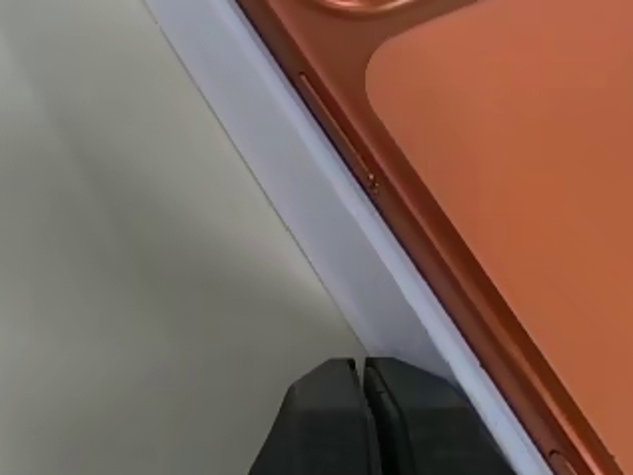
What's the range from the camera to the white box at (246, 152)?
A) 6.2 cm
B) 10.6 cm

B

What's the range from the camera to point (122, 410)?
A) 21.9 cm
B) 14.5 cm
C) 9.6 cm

C

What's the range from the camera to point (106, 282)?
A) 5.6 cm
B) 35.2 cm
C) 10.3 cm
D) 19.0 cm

C

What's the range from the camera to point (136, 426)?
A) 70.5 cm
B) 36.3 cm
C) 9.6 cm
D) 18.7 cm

C

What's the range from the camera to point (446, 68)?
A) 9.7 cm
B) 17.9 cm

A

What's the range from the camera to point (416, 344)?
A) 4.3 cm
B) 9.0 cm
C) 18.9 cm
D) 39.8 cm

B

